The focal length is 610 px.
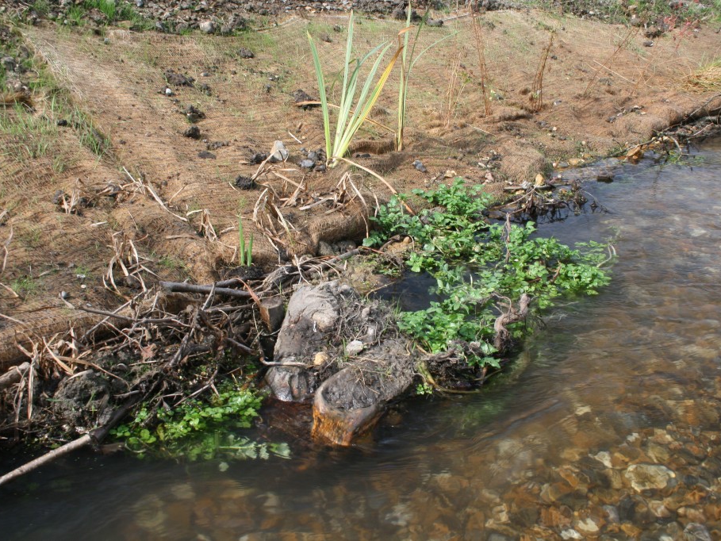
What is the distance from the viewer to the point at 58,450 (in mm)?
2404

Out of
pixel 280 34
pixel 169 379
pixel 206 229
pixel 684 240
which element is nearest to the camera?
pixel 169 379

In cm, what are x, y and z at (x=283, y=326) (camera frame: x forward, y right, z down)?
(307, -38, 28)

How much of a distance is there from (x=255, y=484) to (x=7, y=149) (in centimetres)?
271

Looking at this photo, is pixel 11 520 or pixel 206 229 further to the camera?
pixel 206 229

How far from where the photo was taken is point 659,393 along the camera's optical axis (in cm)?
290

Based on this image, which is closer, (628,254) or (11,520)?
(11,520)

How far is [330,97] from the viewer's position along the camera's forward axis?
17.9ft

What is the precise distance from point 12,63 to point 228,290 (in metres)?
2.79

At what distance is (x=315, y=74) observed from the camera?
574 cm

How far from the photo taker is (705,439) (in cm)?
263

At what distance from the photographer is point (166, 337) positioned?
2943mm

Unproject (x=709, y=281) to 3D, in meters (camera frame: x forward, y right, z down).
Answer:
(3.83, 2.21, 0.07)

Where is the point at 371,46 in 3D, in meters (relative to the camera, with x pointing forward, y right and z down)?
(6.18, 0.11, -2.27)

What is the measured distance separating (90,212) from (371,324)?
5.91 feet

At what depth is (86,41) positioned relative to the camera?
497 centimetres

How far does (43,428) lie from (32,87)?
2846mm

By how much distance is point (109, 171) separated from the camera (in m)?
3.89

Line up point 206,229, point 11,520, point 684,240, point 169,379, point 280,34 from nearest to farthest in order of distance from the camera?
1. point 11,520
2. point 169,379
3. point 206,229
4. point 684,240
5. point 280,34

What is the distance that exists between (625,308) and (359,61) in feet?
7.78

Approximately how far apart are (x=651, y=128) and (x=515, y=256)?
3.39 meters

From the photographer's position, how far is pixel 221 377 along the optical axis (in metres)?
2.98

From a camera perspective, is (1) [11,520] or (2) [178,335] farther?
(2) [178,335]
